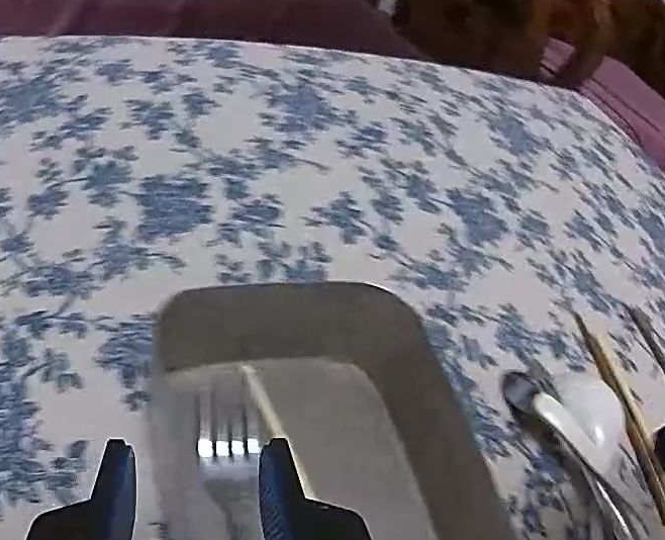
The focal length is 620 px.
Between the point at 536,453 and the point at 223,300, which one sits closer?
the point at 223,300

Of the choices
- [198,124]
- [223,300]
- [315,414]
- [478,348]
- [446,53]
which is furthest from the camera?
[446,53]

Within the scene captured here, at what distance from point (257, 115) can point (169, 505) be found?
0.337 metres

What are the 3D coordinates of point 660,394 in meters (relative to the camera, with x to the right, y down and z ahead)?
(0.231, 0.080, 0.382)

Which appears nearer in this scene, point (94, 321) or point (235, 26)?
point (94, 321)

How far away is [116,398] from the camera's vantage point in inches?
10.50

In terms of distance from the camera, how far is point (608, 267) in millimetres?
477

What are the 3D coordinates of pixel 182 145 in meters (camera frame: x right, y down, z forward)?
(-0.106, -0.091, 0.433)

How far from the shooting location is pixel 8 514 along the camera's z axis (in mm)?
210

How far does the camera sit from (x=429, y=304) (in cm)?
37.6

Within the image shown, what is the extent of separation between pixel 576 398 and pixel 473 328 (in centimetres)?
7.7

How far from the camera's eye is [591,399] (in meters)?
0.331

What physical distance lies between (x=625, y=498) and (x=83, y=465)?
285 millimetres

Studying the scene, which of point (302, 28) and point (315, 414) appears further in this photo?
point (302, 28)

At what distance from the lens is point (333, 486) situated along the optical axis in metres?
0.264

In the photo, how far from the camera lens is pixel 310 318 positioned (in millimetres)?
293

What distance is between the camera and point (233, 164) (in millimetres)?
430

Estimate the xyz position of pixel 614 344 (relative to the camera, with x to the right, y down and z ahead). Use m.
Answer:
(0.201, 0.048, 0.405)

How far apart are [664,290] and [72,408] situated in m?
0.466

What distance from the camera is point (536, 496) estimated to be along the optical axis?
29.5 cm

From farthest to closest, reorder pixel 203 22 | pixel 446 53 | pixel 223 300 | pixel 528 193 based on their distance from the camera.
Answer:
pixel 446 53
pixel 203 22
pixel 528 193
pixel 223 300

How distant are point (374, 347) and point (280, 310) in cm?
5.4

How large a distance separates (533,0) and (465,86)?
0.227 metres
